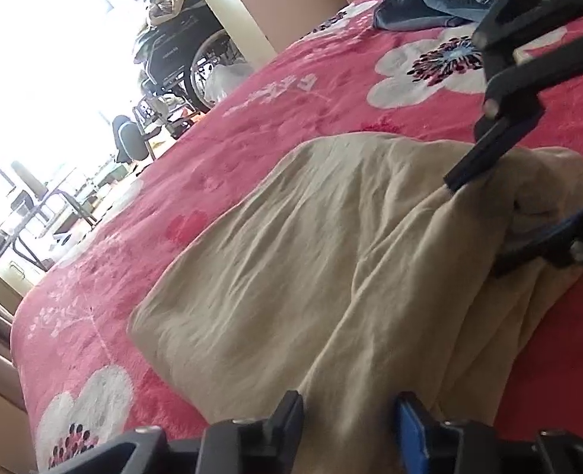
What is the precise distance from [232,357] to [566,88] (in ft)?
1.077

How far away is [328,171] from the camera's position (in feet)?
0.972

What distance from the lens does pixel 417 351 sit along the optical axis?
0.147 metres

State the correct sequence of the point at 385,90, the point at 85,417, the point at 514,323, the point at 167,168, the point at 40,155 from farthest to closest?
the point at 40,155 → the point at 167,168 → the point at 385,90 → the point at 85,417 → the point at 514,323

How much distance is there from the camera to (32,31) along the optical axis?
8.289ft

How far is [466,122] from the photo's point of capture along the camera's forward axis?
1.121ft

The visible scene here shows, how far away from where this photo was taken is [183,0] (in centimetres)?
188.0

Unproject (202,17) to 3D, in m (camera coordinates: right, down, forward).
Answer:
(-0.461, -1.091, 1.979)

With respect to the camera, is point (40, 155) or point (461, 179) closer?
point (461, 179)

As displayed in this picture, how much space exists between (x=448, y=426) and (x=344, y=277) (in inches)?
4.42

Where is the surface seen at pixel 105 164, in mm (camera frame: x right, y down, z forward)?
(-1341, -551, 2972)

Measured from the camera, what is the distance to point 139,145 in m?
2.237

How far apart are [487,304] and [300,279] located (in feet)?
0.308

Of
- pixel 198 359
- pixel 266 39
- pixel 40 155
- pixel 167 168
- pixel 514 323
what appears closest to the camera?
pixel 514 323

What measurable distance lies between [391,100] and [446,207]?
0.304 meters

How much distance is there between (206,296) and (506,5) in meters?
0.219

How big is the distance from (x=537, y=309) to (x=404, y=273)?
7.6 centimetres

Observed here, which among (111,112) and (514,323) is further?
(111,112)

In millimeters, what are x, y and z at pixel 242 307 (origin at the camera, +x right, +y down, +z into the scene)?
(-26, 36, 228)

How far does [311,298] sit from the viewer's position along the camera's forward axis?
0.207 metres

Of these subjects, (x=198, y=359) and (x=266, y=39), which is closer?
(x=198, y=359)

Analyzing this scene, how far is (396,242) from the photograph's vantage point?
180 millimetres

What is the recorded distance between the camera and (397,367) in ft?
0.467
